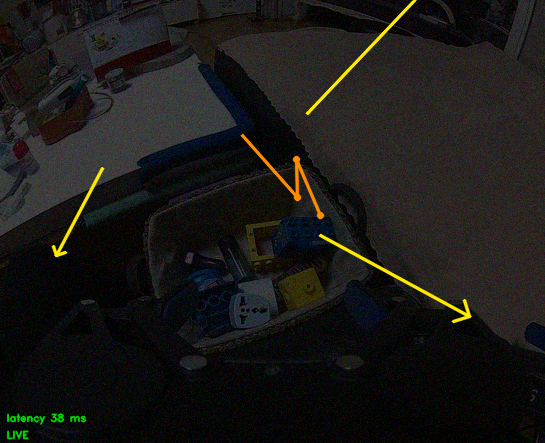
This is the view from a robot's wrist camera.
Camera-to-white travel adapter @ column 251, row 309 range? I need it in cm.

About 24.8 centimetres from the camera.

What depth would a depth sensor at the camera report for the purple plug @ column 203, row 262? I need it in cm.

Maybe 34.0 centimetres.

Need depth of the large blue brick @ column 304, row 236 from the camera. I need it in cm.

About 29.3 centimetres.

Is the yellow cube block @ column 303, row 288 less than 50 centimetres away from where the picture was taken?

yes

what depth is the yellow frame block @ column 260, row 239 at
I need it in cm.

Depth: 38.0 centimetres.

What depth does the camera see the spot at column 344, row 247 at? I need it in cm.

Its depth is about 30.1 centimetres.

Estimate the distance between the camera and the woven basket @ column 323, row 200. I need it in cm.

Roughly 32.7 centimetres.

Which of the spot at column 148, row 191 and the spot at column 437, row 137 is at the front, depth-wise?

The spot at column 437, row 137 is nearer.

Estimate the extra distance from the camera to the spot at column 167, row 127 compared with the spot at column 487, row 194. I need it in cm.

by 21.0 centimetres

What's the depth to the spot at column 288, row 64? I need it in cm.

Somewhere near 44.8 centimetres.

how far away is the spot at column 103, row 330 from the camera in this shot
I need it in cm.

The spot at column 103, row 330 sits about 6.6 centimetres away.

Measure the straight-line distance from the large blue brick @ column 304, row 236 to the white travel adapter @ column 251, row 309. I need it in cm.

approx 9.9 centimetres

